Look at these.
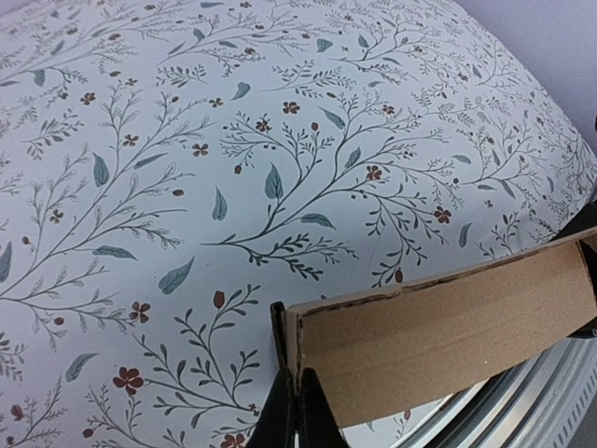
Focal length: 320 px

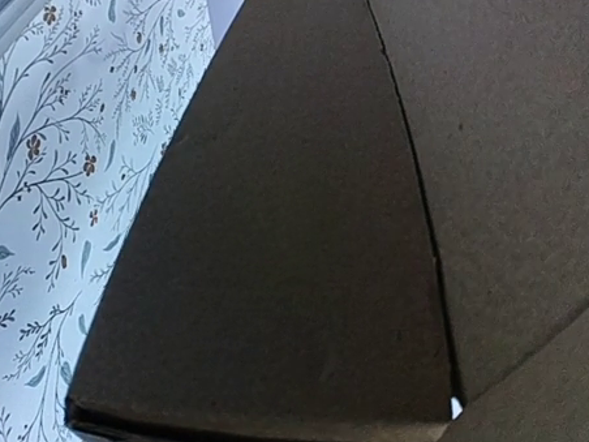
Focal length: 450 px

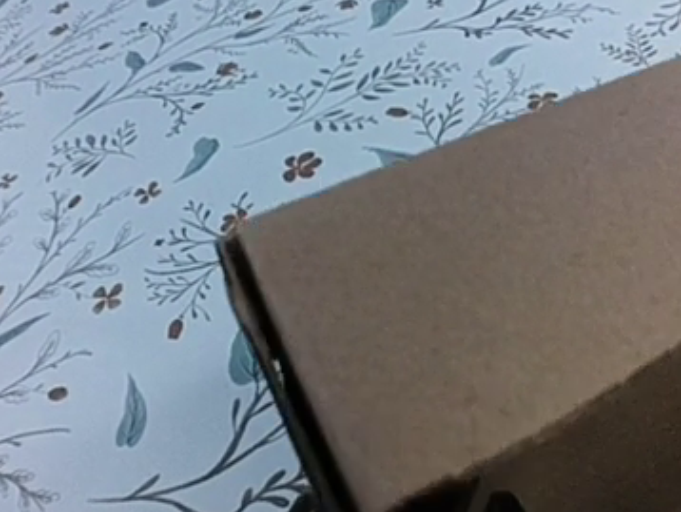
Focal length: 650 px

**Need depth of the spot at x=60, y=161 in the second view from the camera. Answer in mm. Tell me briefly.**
292 mm from the camera.

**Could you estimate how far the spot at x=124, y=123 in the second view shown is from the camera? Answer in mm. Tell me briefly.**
Approximately 386 mm.

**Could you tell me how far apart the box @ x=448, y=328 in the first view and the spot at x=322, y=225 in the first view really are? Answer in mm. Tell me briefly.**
It's about 130 mm.

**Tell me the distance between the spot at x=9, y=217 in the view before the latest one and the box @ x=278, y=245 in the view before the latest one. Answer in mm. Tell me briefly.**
About 250 mm apart.

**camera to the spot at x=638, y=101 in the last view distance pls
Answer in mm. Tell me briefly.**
The depth is 91 mm.

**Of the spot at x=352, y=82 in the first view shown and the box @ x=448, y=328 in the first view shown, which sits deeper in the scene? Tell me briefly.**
It would be the spot at x=352, y=82 in the first view shown.

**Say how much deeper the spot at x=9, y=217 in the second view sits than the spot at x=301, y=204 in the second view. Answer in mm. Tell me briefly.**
That's about 169 mm.

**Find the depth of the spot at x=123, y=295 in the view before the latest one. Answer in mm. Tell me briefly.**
Close to 60 mm.

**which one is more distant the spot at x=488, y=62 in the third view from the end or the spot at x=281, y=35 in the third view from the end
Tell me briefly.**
the spot at x=488, y=62 in the third view from the end

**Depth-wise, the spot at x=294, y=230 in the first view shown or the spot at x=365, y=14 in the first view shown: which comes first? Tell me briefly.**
Going with the spot at x=294, y=230 in the first view shown.

